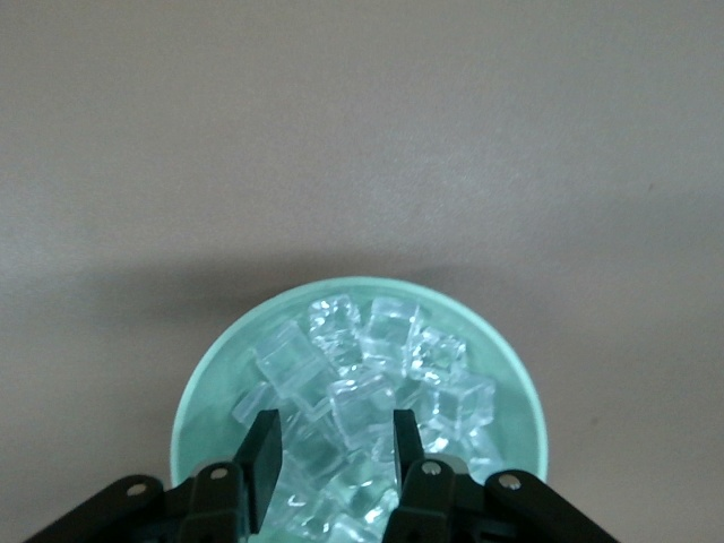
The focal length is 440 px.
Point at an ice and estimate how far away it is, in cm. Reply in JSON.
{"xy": [363, 402], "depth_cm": 17.9}
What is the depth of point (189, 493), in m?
0.114
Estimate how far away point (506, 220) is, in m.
0.200
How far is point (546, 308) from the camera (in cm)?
20.4
